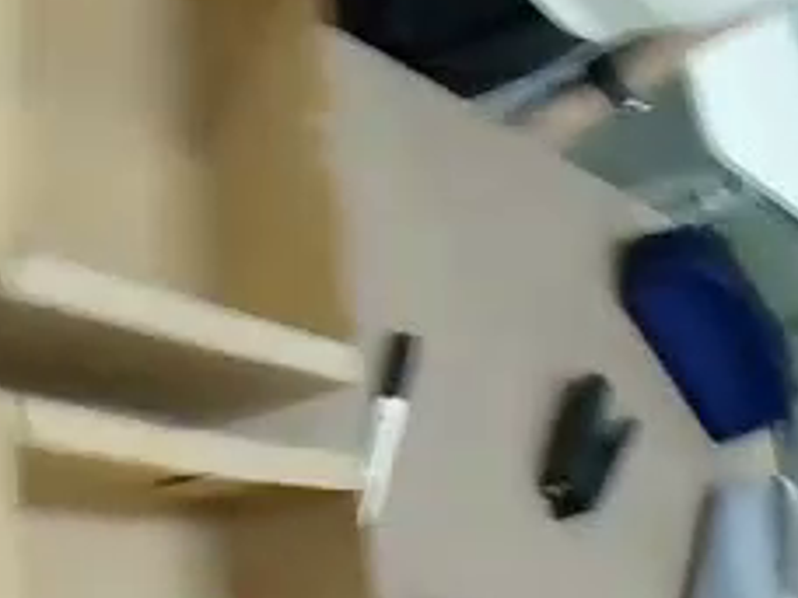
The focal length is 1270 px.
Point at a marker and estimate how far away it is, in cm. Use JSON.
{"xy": [390, 396], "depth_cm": 70.4}
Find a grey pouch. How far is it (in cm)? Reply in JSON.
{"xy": [743, 589], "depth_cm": 96.4}
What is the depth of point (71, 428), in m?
0.39
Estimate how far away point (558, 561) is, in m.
0.82
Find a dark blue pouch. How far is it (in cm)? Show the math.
Location: (701, 333)
Endpoints: (660, 367), (762, 299)
Span in pixels = sqrt((762 - 660)^2 + (367 - 299)^2) = 123 px
True span: about 10.9 cm
Depth = focal length * true span / span in pixels = 1270 * 10.9 / 123 = 112.5 cm
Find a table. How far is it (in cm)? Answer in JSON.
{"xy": [460, 229], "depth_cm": 83.9}
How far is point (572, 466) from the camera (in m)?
0.84
